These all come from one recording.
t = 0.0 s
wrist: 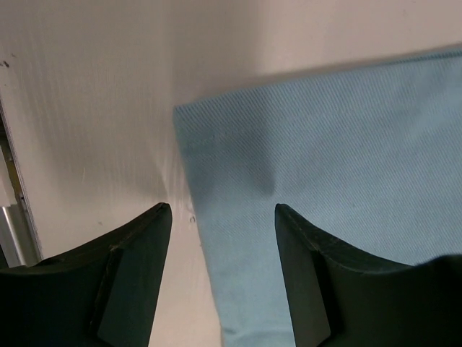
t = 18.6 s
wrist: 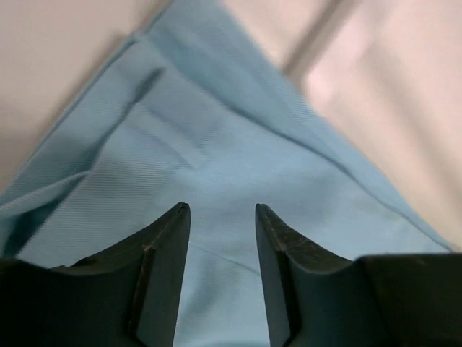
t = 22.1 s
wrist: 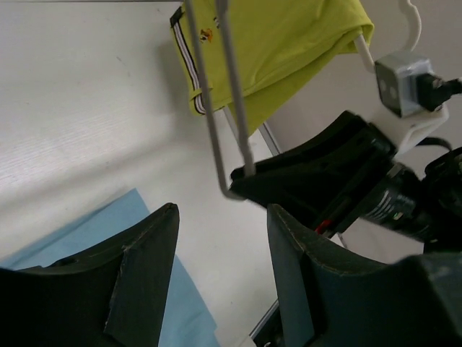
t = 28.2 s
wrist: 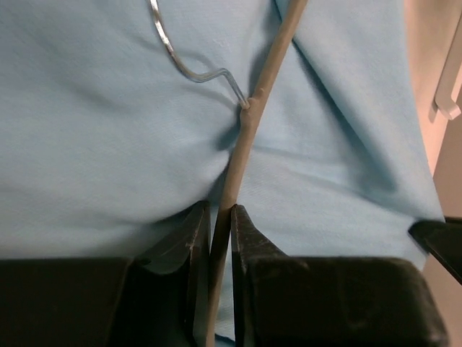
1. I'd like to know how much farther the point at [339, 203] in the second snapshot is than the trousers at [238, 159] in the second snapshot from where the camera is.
5.6 cm
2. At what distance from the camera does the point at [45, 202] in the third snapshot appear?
39.4 cm
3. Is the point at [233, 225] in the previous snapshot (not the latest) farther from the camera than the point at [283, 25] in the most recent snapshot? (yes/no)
yes
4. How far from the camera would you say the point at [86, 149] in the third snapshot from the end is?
16.4 cm
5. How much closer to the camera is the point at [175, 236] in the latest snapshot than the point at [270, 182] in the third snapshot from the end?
12.5 cm
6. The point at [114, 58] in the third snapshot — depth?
52.3 cm
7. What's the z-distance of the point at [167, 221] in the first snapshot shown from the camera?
14.1 cm
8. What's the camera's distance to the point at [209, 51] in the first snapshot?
11.9 cm
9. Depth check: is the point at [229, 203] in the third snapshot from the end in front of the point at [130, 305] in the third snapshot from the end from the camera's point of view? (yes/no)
no
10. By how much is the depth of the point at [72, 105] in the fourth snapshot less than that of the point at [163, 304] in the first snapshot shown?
9.5 cm
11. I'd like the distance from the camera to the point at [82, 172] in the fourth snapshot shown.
10.9 cm
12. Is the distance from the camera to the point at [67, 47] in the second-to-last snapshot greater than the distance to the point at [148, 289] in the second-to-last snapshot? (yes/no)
yes
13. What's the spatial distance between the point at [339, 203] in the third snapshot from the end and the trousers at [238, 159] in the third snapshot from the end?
11.4 cm
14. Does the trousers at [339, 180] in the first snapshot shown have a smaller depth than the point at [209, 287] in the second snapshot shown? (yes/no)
yes
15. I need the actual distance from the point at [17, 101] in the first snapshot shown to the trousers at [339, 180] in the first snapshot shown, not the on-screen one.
16.3 cm
